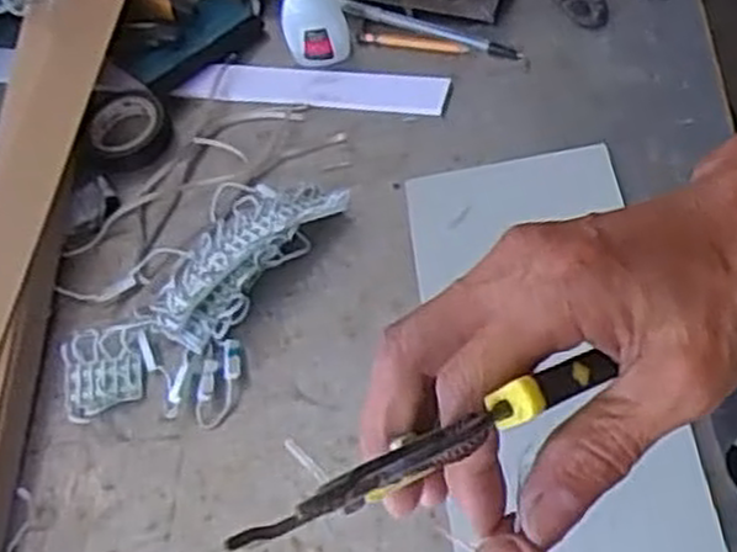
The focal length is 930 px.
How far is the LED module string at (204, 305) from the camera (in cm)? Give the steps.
Edges: (76, 424), (347, 193)
Physical span ≈ 21.7 cm
Span in the image = √((347 − 76)² + (424 − 193)²) = 356 px
Distance = focal length × physical span ÷ span in the image = 930 × 21.7 ÷ 356 = 56.7 cm
